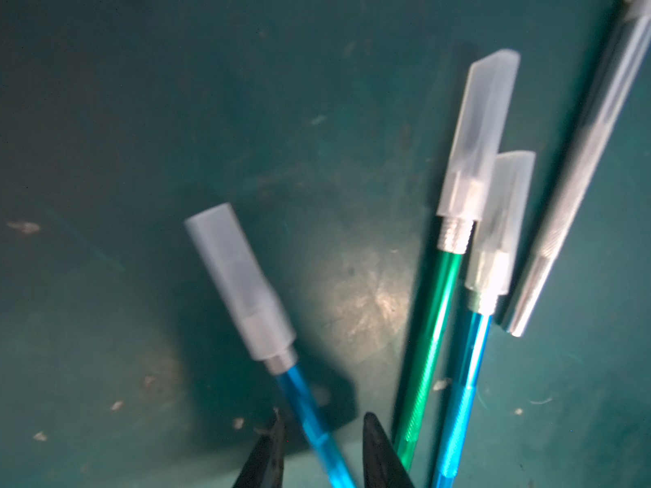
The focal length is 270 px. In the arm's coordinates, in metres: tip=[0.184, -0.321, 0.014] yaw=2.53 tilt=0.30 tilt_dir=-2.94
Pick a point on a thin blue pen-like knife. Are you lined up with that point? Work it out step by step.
Thin blue pen-like knife: pixel (298, 395)
Spot straight below the gripper: (323, 414)
Offset right in the image ≈ -0.008 m
Offset up in the image ≈ 0.010 m
Image right, in the arm's axes = (cos(yaw), sin(yaw)) = (cos(2.53), sin(2.53)) = (-0.819, 0.574)
Image up, in the arm's axes = (-sin(yaw), cos(yaw)) = (-0.574, -0.819)
Move = offset right × image right + offset up × image up = -0.008 × (-0.819, 0.574) + 0.010 × (-0.574, -0.819) = (0.001, -0.013) m
New position = tip + move = (0.184, -0.321) + (0.001, -0.013) = (0.185, -0.334) m
Distance to move = √(0.001² + (-0.013)²) = 0.013 m
Lined up (within 0.02 m)? 0.013 < 0.02, so yes
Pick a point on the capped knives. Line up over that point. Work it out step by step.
Capped knives: pixel (429, 338)
Spot straight below the gripper: (323, 414)
Offset right in the image ≈ 0.036 m
Offset up in the image ≈ 0.025 m
Image right, in the arm's axes = (cos(yaw), sin(yaw)) = (cos(2.53), sin(2.53)) = (-0.819, 0.574)
Image up, in the arm's axes = (-sin(yaw), cos(yaw)) = (-0.574, -0.819)
Move = offset right × image right + offset up × image up = 0.036 × (-0.819, 0.574) + 0.025 × (-0.574, -0.819) = (-0.044, 0.000) m
New position = tip + move = (0.184, -0.321) + (-0.044, 0.000) = (0.140, -0.321) m
Distance to move = √((-0.044)² + 0.000²) = 0.044 m
Lined up already (within 0.02 m)? 0.044 ≥ 0.02, so no
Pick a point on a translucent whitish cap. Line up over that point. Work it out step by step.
Translucent whitish cap: pixel (239, 283)
Spot straight below the gripper: (323, 414)
Offset right in the image ≈ -0.025 m
Offset up in the image ≈ 0.047 m
Image right, in the arm's axes = (cos(yaw), sin(yaw)) = (cos(2.53), sin(2.53)) = (-0.819, 0.574)
Image up, in the arm's axes = (-sin(yaw), cos(yaw)) = (-0.574, -0.819)
Move = offset right × image right + offset up × image up = -0.025 × (-0.819, 0.574) + 0.047 × (-0.574, -0.819) = (-0.007, -0.053) m
New position = tip + move = (0.184, -0.321) + (-0.007, -0.053) = (0.177, -0.374) m
Distance to move = √((-0.007)² + (-0.053)²) = 0.053 m
Lined up already (within 0.02 m)? 0.053 ≥ 0.02, so no
